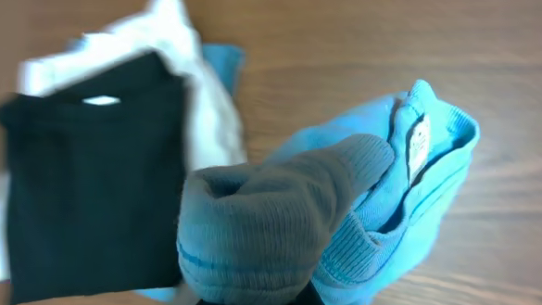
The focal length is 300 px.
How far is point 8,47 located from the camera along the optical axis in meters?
0.436

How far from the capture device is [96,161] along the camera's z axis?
0.871 feet

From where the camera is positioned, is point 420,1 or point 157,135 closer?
point 157,135

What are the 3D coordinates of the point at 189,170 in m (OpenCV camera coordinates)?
(-0.075, 0.016, 0.276)

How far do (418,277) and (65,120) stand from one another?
0.376m

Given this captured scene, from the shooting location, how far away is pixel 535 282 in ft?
0.904

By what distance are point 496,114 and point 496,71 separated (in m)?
0.044

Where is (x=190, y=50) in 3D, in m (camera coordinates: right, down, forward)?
(-0.084, -0.106, 0.310)

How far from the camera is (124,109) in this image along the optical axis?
0.276 m

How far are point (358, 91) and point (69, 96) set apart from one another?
0.988ft

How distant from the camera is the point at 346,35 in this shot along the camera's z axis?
35.0 centimetres

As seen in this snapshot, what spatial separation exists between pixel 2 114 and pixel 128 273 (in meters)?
0.194

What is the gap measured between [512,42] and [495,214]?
0.568 ft

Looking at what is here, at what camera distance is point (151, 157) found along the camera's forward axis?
261 millimetres

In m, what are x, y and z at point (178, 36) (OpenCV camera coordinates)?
(-0.098, -0.123, 0.316)

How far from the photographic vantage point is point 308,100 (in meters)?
0.352

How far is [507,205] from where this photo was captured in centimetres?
28.9

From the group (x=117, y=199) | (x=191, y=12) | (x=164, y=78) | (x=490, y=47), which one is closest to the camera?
(x=117, y=199)

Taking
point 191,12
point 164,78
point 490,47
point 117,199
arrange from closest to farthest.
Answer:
1. point 117,199
2. point 164,78
3. point 490,47
4. point 191,12

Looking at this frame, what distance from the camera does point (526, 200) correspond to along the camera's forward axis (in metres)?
0.285

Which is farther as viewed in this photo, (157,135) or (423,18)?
(423,18)

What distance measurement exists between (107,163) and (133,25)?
7.07 inches

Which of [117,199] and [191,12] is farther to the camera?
[191,12]
